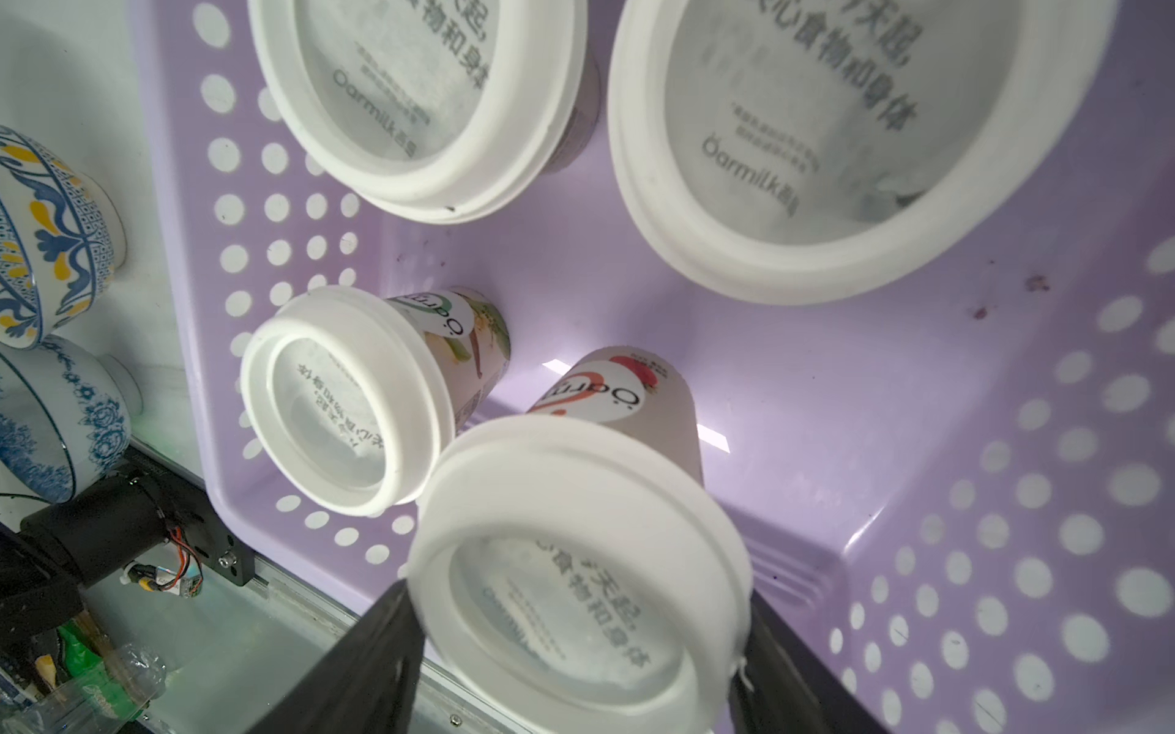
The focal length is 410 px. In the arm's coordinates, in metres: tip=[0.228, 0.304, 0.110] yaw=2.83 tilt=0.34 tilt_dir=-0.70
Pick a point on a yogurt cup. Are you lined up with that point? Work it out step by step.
Yogurt cup: pixel (369, 375)
Spot straight below the gripper: (641, 420)
Offset right in the image ≈ -0.063 m
Offset up in the image ≈ 0.040 m
Image right, in the arm's axes = (cos(yaw), sin(yaw)) = (cos(2.83), sin(2.83)) = (-0.952, 0.307)
Image up, in the arm's axes = (-sin(yaw), cos(yaw)) = (-0.307, -0.952)
Move = offset right × image right + offset up × image up = -0.063 × (-0.952, 0.307) + 0.040 × (-0.307, -0.952) = (0.048, -0.057) m
Goal = tip + move = (0.228, 0.304) + (0.048, -0.057) = (0.276, 0.247) m
Distance to move = √(0.048² + (-0.057)²) = 0.075 m
Lined up (within 0.02 m)? 0.075 ≥ 0.02, so no
